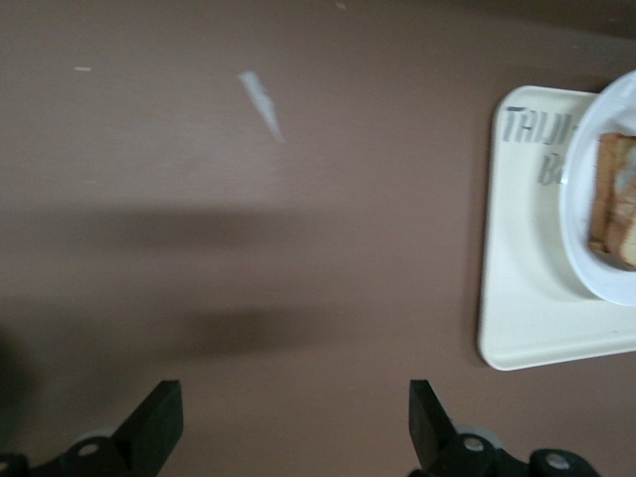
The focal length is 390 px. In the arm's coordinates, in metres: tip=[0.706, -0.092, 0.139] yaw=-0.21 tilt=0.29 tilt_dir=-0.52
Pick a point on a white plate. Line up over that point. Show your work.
White plate: at (610, 113)
Where the gripper would land: (257, 293)
Offset right in the image ≈ 0.344 m
Offset up in the image ≈ 0.144 m
Image right, in the arm's axes = (cos(yaw), sin(yaw)) = (cos(-0.21), sin(-0.21)) = (0.978, -0.208)
Image up, in the arm's axes = (-sin(yaw), cos(yaw)) = (0.208, 0.978)
Move = offset right · image right + offset up · image up = 0.344 · (0.978, -0.208) + 0.144 · (0.208, 0.978) = (0.366, 0.069) m
Goal = tip + move = (0.706, -0.092) + (0.366, 0.069) = (1.072, -0.023) m
Distance to move = √(0.366² + 0.069²) = 0.372 m
Lined up already (within 0.02 m)? 0.372 ≥ 0.02, so no
